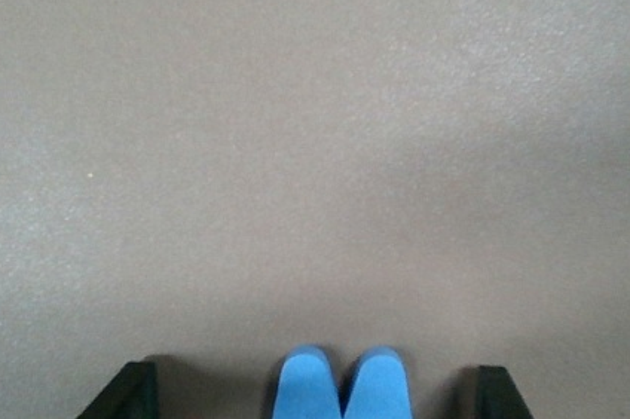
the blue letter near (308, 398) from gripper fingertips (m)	0.026
